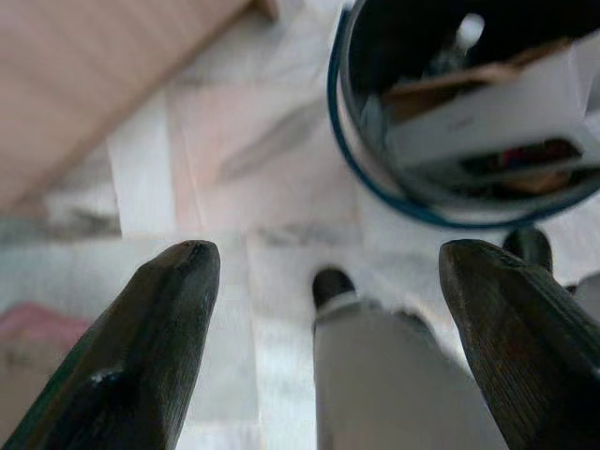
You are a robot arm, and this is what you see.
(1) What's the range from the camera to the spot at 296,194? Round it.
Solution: Its depth is about 0.65 m.
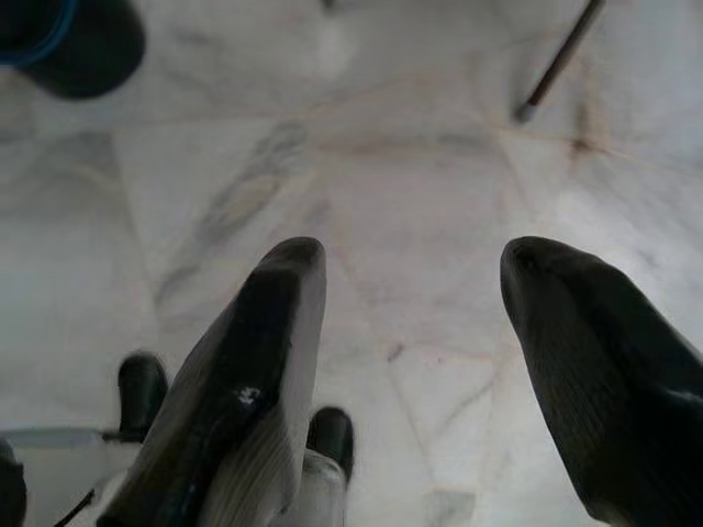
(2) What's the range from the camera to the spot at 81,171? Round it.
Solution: Its depth is about 0.82 m.
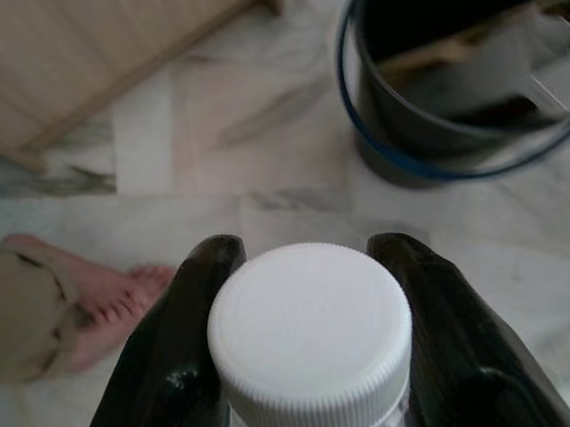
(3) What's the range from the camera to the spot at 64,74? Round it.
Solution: Its depth is about 0.58 m.
